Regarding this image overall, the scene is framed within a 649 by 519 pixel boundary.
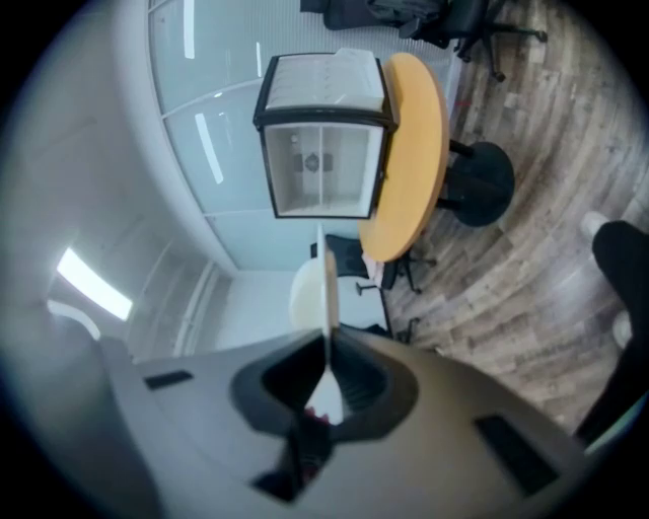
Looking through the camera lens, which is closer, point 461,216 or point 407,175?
point 407,175

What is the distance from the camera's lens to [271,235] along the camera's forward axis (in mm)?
1687

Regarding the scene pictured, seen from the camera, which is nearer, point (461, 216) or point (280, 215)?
point (280, 215)

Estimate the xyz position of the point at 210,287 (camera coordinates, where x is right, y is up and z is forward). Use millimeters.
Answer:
(-1713, -456, 1914)

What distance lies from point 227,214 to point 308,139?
4.269 ft

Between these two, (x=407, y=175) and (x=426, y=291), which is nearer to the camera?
(x=407, y=175)

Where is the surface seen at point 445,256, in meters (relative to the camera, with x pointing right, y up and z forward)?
(0.929, -0.004, 1.017)

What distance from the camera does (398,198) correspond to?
455mm

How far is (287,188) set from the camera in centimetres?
71.7

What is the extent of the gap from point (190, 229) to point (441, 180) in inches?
94.23

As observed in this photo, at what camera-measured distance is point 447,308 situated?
959 mm

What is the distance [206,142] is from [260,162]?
19.92 inches

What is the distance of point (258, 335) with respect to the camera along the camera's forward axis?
1751 mm

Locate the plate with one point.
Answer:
(328, 295)

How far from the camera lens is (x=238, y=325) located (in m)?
1.815

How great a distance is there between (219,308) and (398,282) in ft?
8.333

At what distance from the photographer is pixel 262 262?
6.789 ft

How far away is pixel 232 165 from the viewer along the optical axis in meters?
1.058
